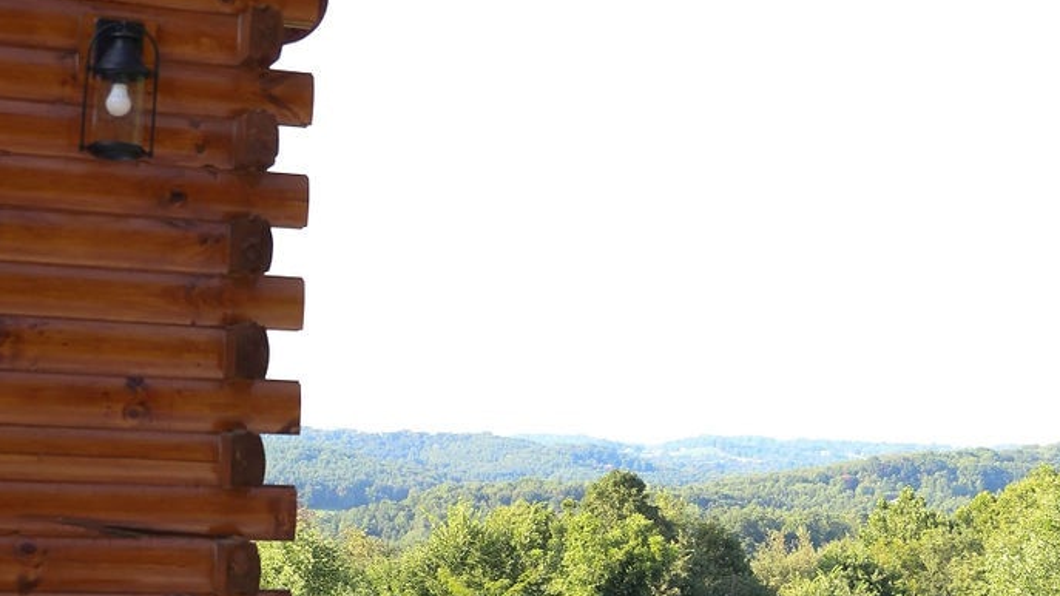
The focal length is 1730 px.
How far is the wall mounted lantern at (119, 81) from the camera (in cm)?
448.0
